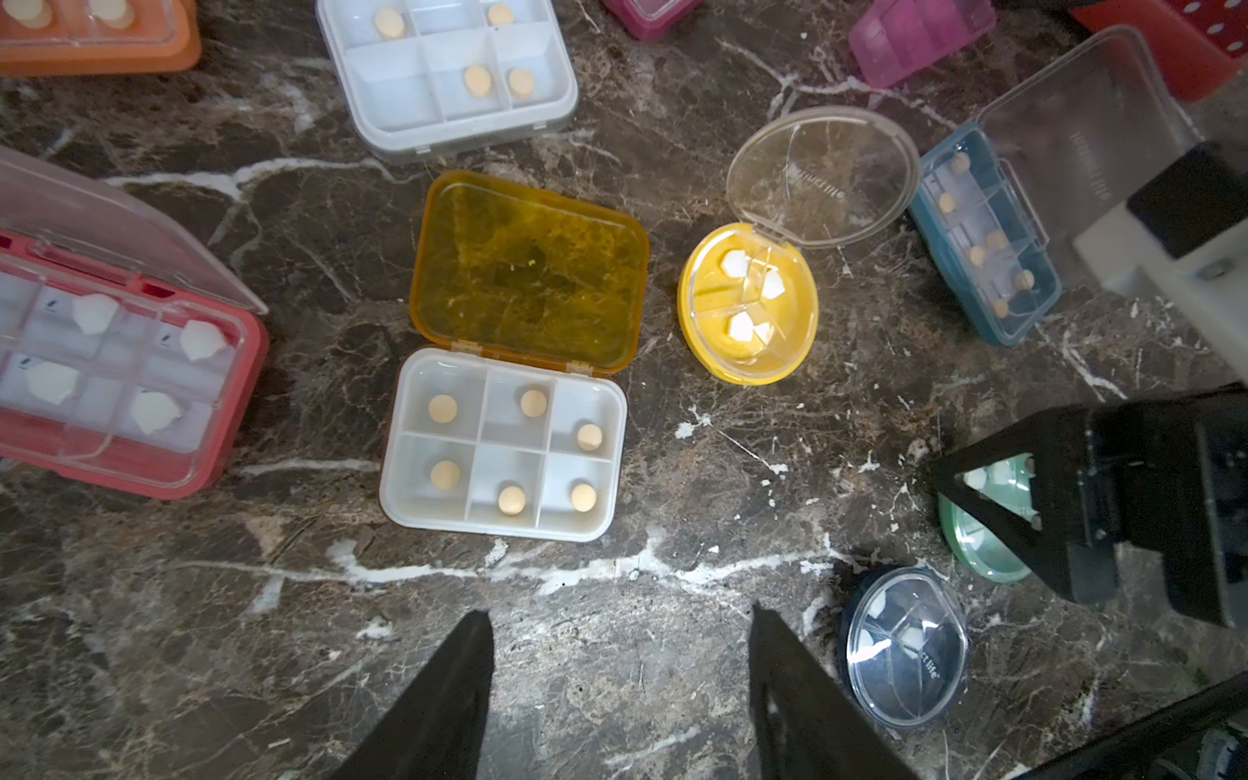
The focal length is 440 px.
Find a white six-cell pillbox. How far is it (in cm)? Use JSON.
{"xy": [418, 115], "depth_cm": 18.3}
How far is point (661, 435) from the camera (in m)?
0.22
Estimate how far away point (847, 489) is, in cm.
24.0
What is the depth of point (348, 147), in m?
0.18
